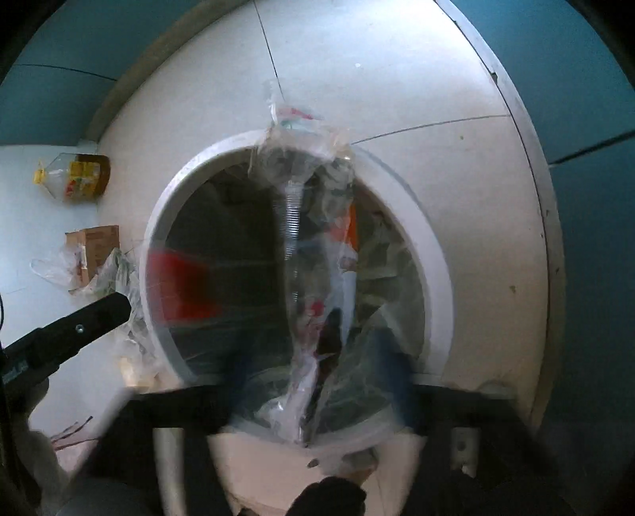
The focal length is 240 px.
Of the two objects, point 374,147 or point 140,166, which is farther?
point 140,166

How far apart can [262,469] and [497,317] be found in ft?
2.443

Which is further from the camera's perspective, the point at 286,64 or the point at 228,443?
the point at 228,443

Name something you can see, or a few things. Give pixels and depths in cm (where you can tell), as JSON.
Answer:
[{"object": "round white bin", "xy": [433, 278]}, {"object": "clear bag", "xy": [310, 246]}, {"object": "brown cardboard box", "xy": [99, 242]}, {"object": "pale tiled floor", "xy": [397, 99], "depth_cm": 27.1}]

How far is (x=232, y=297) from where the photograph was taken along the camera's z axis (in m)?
0.245

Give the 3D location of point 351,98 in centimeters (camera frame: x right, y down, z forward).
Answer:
(5.2, -25.2, 29.4)

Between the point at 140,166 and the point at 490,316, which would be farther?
the point at 140,166

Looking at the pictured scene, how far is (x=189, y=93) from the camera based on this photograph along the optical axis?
40.1cm

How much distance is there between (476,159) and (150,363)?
87.6 cm

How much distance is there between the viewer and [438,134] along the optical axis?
0.263 metres

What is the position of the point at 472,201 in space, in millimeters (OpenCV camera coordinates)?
(206, -90, 266)

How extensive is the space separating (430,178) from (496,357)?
285mm

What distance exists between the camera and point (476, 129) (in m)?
0.239

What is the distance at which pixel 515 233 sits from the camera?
24.9 cm

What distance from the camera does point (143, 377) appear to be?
0.611 metres

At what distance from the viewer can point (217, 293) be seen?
0.235 metres

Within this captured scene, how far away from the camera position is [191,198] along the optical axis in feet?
0.561

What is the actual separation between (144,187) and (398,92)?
0.622 metres
